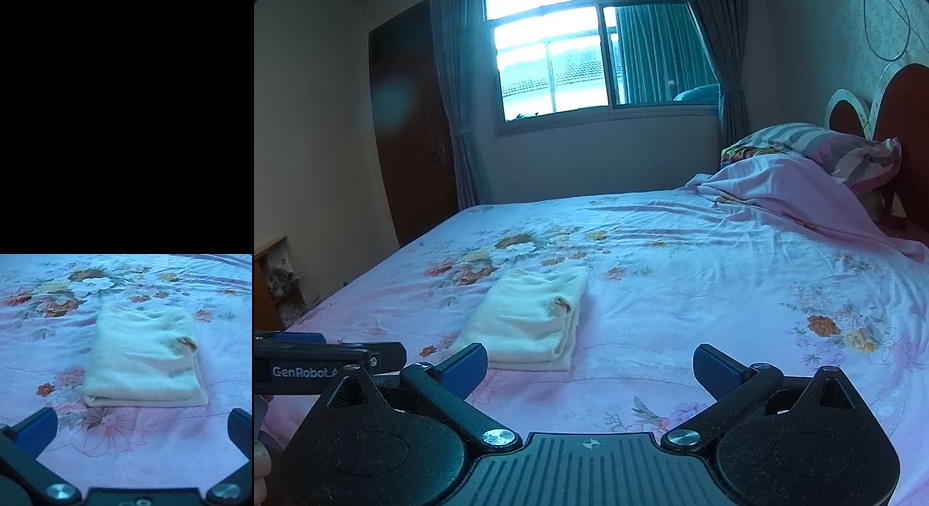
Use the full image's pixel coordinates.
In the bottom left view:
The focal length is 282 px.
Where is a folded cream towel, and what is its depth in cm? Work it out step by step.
Pixel: (146, 358)
Opposite edges: (88, 355), (194, 355)
Size in the image = 194 - 88 = 106 px
Real size ≈ 18.0 cm
Depth = focal length · real size / size in the image = 282 · 18.0 / 106 = 47.9 cm
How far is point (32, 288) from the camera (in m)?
0.818
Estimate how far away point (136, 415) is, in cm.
40.6
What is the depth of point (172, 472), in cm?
31.8
